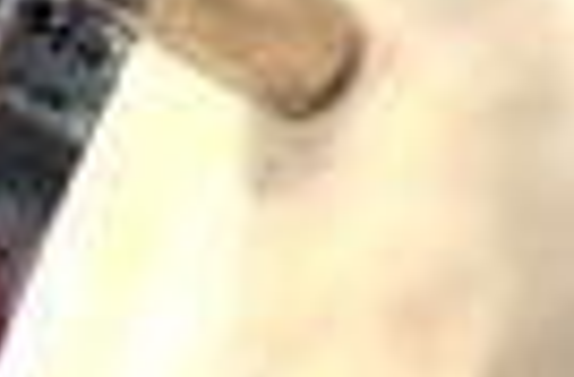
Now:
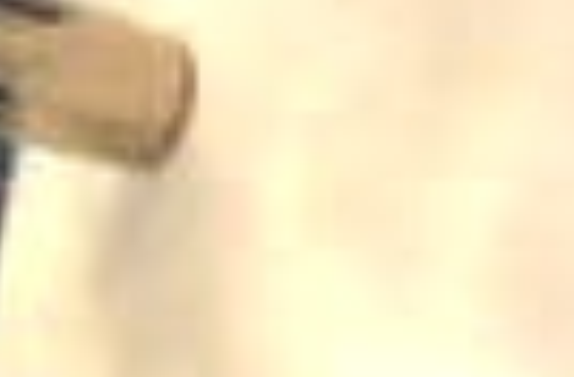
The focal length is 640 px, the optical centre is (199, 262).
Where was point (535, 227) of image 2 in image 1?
out of view
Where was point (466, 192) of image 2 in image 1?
out of view
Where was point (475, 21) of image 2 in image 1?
out of view
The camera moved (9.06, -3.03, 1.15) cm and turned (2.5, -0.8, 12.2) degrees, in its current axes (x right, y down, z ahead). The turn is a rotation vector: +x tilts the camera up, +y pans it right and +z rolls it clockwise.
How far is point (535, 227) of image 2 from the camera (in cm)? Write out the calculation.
Match in image 1: out of view, so can't triangulate
Depth by eye ≈ 21.5 cm
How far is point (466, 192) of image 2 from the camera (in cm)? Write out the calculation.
Match in image 1: out of view, so can't triangulate
Depth by eye ≈ 24.1 cm
